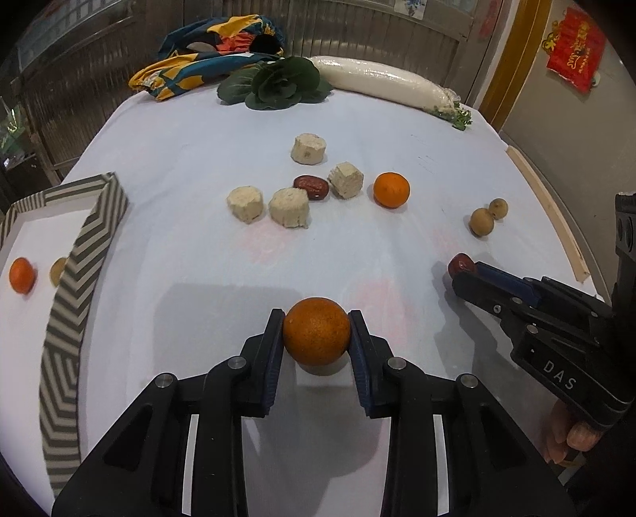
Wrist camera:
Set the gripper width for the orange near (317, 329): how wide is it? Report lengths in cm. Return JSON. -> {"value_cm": 2.9}
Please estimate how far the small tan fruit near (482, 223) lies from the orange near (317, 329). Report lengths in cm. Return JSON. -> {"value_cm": 19.3}
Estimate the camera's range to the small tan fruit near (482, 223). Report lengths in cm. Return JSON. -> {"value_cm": 19.0}
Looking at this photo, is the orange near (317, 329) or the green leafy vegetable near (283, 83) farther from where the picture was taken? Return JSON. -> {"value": "green leafy vegetable"}
